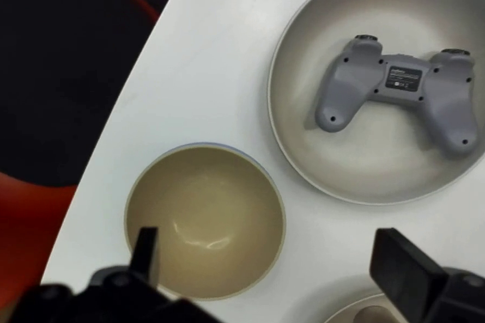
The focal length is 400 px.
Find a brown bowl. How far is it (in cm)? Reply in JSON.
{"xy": [218, 207], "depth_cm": 43.3}
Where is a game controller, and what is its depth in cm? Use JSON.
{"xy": [400, 89], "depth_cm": 37.9}
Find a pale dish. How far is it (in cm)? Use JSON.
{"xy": [386, 166], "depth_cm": 42.2}
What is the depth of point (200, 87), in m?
0.432
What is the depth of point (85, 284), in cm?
50.5
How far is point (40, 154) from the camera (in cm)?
81.9
